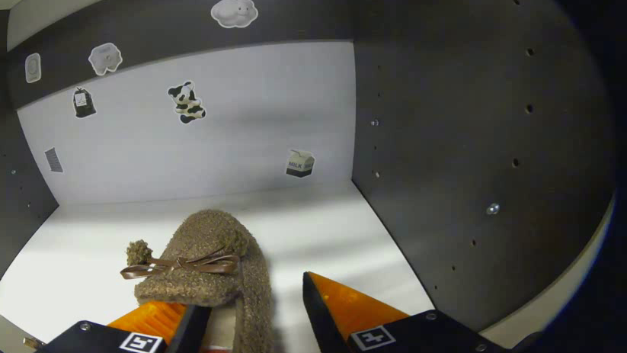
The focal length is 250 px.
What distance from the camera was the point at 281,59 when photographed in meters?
0.238

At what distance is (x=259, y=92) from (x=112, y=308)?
0.307 meters

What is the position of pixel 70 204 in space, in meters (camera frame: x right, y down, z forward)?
(-0.399, 0.066, 0.251)

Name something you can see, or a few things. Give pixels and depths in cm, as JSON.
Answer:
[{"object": "shelf", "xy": [83, 264], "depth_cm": 16.8}]

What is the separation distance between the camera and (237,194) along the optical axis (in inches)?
13.09

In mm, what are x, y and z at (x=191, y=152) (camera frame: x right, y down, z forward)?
(-151, -33, 274)

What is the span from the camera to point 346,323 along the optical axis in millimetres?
86

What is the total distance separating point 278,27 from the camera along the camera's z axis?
0.214 meters

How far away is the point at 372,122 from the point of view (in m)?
0.265

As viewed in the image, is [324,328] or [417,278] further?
[417,278]

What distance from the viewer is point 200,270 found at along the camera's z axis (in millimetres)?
120

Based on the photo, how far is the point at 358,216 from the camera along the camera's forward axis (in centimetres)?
29.6

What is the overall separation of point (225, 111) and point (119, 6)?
20.2cm

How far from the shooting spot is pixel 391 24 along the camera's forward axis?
0.164 m

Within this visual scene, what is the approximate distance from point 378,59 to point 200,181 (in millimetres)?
278

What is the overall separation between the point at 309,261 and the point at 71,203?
1.302ft

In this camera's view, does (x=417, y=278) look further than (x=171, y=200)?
No

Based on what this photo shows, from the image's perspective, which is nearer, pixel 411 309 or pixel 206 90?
pixel 411 309
